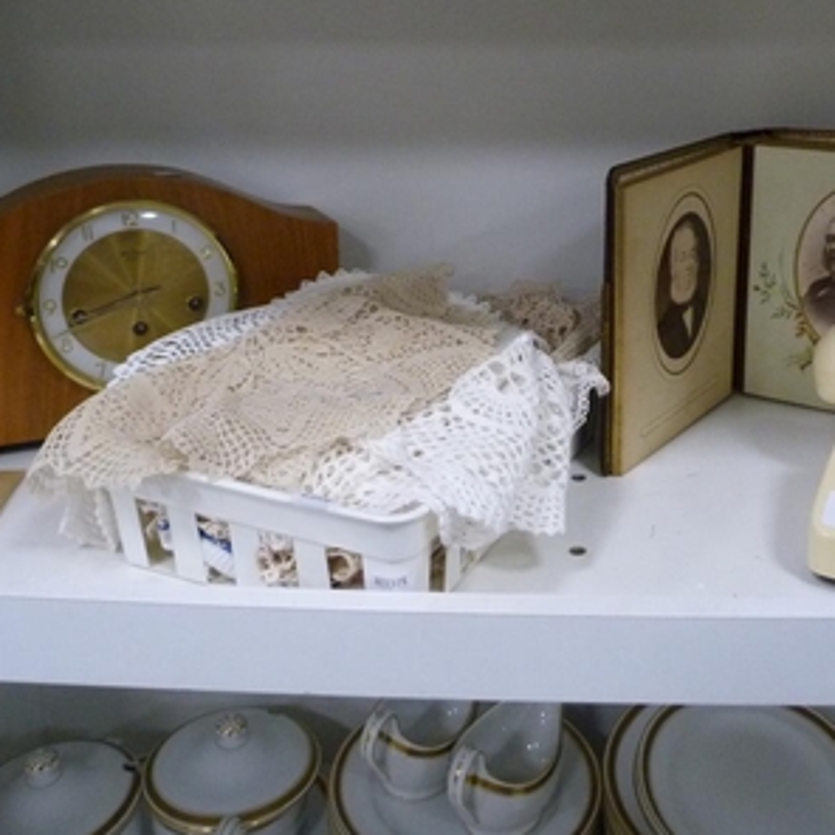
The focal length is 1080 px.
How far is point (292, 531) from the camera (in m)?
0.521
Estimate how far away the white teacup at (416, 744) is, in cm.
79.5
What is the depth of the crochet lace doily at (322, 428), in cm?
55.4
